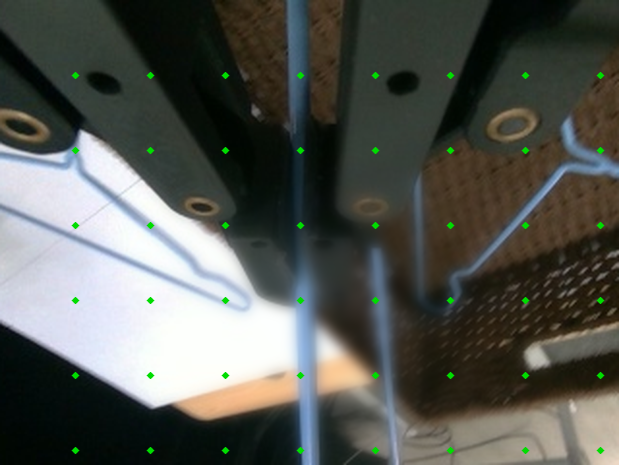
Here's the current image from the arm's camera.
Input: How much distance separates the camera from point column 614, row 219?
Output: around 30 cm
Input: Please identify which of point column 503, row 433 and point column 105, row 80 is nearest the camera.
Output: point column 105, row 80
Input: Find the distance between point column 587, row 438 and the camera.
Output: around 184 cm
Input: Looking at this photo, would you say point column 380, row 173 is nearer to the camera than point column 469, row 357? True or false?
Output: true
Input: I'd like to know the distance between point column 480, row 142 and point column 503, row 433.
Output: around 230 cm
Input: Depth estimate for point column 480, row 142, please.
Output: around 6 cm
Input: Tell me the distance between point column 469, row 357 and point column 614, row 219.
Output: around 15 cm
